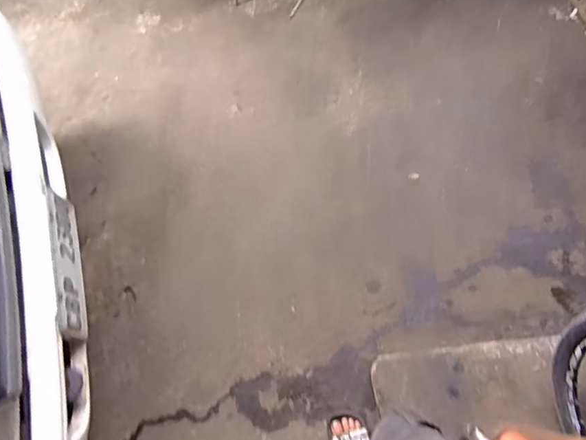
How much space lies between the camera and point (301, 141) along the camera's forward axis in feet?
5.347

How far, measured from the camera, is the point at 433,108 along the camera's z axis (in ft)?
5.285

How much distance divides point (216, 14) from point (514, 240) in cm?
150.0

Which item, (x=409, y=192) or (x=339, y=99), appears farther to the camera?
(x=339, y=99)

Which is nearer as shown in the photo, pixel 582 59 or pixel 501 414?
pixel 501 414

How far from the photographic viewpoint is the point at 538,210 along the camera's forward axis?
141.7 cm

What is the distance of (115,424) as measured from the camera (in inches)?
54.01

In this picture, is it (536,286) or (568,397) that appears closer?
(568,397)

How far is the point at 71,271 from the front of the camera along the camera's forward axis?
3.810 feet

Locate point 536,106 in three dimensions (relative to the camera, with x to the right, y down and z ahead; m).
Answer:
(0.964, -0.446, 1.583)

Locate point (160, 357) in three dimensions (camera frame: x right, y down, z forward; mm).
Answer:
(-419, 452, 1435)

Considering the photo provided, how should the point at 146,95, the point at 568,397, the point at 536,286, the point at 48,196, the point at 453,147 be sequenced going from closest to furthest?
the point at 568,397 < the point at 48,196 < the point at 536,286 < the point at 453,147 < the point at 146,95

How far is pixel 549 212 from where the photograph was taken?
1407mm

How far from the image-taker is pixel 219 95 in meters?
1.768

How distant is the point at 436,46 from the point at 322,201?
80.3 centimetres

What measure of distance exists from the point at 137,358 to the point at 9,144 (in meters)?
0.710

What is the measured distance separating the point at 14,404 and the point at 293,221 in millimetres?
880

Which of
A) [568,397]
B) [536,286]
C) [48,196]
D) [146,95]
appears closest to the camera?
[568,397]

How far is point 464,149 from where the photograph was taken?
1.536 meters

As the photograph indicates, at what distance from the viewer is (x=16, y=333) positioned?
957 mm

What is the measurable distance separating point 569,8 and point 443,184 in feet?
3.181

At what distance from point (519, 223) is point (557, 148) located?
38.7cm

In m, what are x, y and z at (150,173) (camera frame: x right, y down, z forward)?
(-0.511, -0.166, 1.700)
